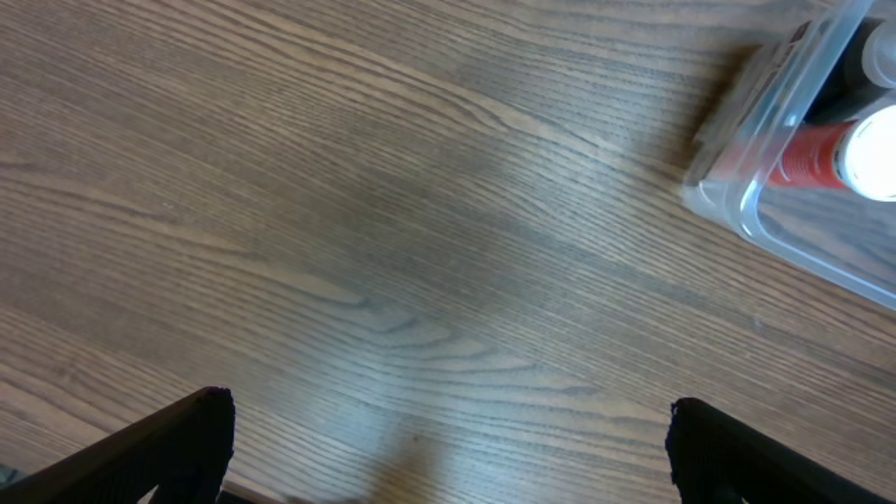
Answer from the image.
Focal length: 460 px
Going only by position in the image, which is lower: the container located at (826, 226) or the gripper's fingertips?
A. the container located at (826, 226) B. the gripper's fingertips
B.
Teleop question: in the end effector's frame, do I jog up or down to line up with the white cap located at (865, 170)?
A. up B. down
A.
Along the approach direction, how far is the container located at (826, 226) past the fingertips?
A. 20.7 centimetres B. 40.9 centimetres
A.
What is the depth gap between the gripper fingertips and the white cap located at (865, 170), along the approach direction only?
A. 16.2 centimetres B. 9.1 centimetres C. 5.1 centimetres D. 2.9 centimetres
B.
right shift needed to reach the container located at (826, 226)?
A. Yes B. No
A.
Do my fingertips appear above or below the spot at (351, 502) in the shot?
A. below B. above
B.
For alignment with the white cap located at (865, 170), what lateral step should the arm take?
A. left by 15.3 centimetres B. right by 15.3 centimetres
B.
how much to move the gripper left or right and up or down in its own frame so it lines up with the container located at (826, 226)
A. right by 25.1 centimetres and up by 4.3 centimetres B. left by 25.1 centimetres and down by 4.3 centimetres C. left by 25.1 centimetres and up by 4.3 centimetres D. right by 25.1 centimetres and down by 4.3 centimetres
D.
